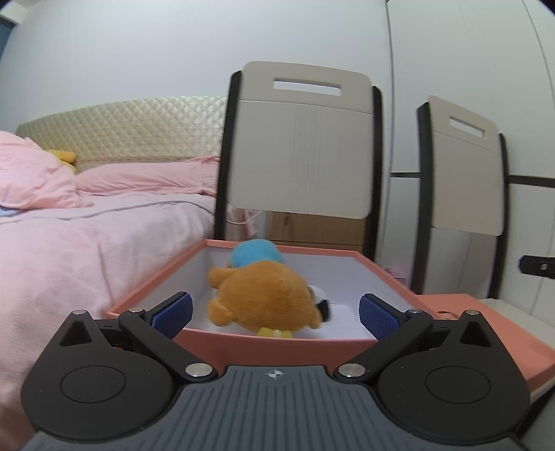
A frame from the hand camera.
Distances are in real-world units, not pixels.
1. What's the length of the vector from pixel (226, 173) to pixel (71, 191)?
43.3 cm or so.
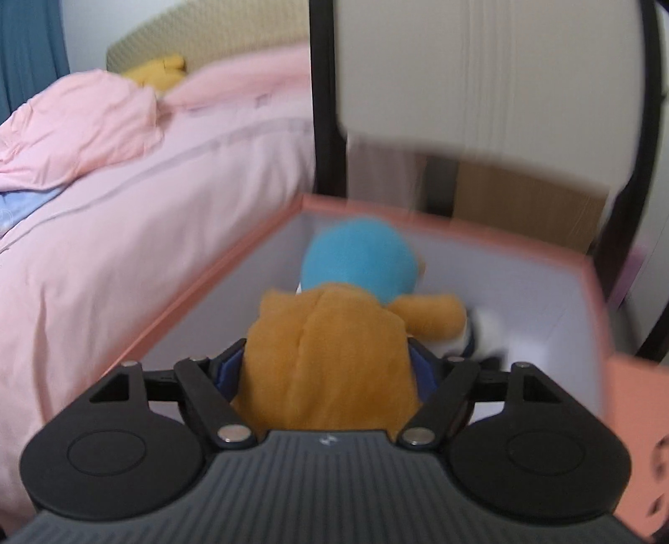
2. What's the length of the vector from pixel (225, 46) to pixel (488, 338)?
129.4 cm or so.
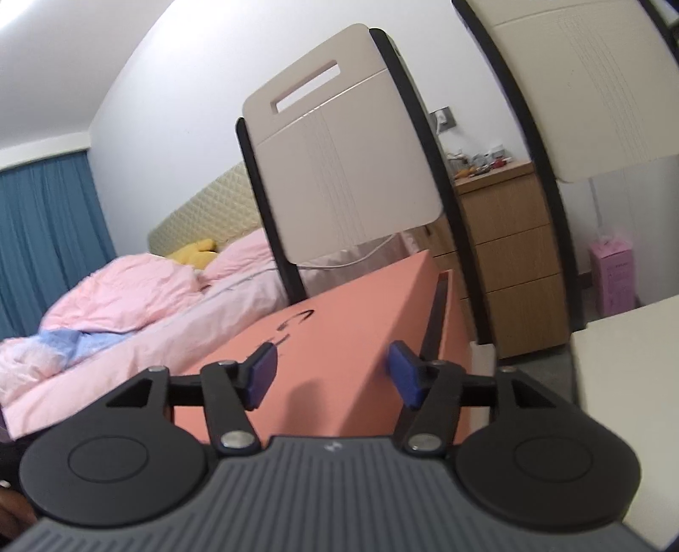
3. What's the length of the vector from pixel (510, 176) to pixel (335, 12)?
112.3 cm or so.
